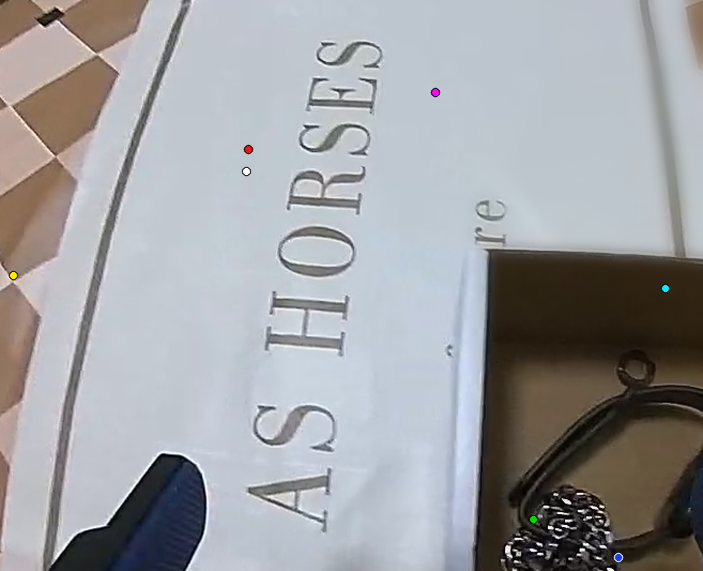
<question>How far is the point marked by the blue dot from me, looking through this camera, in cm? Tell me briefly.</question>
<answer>About 19.0 centimetres from the camera.</answer>
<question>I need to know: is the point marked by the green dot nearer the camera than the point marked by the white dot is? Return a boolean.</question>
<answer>true</answer>
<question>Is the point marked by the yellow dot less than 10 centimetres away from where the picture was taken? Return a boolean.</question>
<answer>false</answer>
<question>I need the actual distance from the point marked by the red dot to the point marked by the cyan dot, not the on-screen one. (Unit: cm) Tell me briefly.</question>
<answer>About 17.1 centimetres apart.</answer>
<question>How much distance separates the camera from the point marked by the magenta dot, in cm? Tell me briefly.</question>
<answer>Maybe 26.6 centimetres.</answer>
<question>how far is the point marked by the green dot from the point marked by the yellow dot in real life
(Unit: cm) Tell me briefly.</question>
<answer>They're about 22.2 centimetres apart.</answer>
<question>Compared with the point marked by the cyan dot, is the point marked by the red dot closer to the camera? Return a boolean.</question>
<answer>false</answer>
